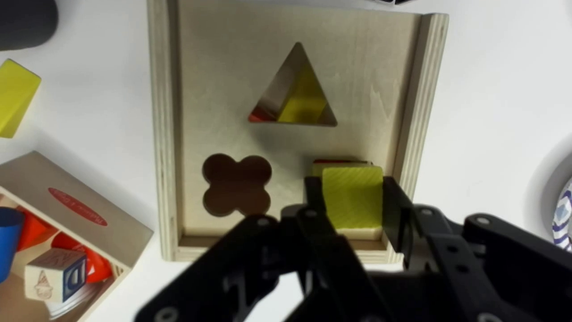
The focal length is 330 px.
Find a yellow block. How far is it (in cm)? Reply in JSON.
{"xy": [352, 184], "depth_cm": 16.2}
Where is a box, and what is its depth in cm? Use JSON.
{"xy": [223, 41], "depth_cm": 16.1}
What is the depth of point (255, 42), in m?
0.163
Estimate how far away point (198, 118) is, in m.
0.172
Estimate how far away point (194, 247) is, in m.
0.185
